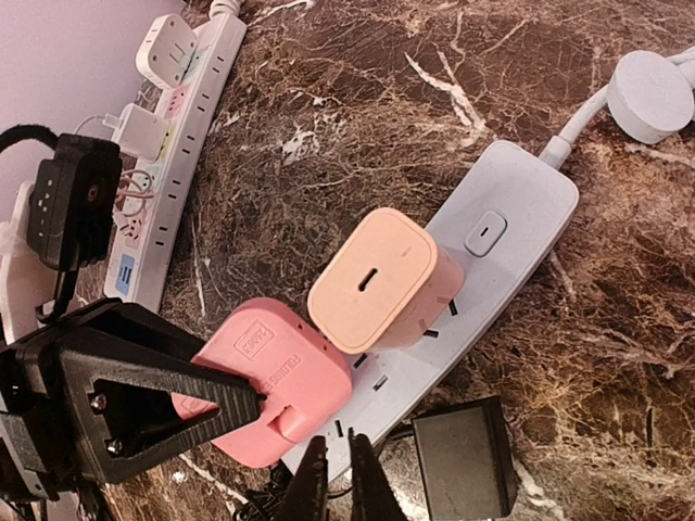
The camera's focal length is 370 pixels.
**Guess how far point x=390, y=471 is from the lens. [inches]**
~6 inches.

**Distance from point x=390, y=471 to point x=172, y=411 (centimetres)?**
~11 centimetres.

